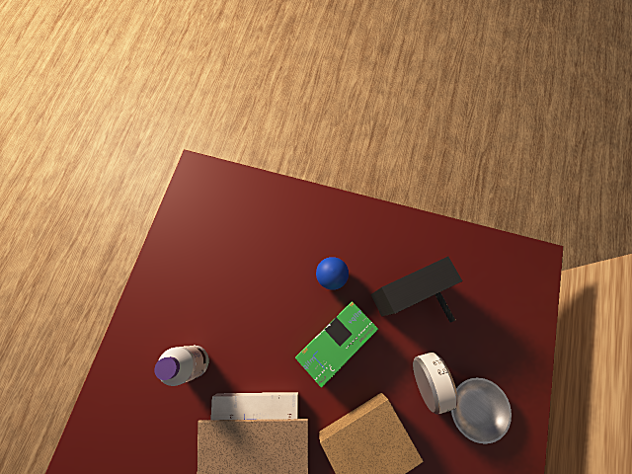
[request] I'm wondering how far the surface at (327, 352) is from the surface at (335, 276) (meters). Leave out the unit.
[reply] 0.12
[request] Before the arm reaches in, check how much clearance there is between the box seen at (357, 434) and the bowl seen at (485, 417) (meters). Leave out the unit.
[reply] 0.08
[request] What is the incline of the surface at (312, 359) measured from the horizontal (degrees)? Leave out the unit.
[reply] 0
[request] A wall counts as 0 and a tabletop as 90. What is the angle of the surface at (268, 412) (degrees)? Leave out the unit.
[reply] 90
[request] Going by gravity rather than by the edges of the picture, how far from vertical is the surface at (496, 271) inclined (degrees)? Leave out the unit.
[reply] 90
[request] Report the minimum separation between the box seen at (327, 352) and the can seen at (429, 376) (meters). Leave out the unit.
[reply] 0.07
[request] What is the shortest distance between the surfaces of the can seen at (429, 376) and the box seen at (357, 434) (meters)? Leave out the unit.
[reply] 0.05
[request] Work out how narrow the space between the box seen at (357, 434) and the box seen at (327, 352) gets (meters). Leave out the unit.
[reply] 0.06
